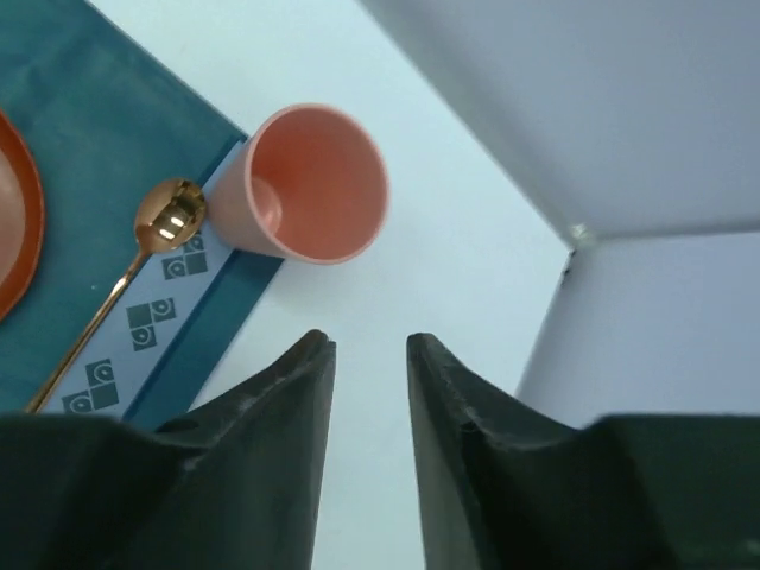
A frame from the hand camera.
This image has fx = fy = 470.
[request] how far the gold spoon from gripper fingers
[m]
[reply] 0.230 m
[request] What is the lateral distance, with direction, from the gripper tips to the gold utensil handle (m)?
[reply] left: 0.204 m
[request] The orange plate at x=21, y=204 sideways from the fingers: how far (m)?
[reply] left: 0.213 m
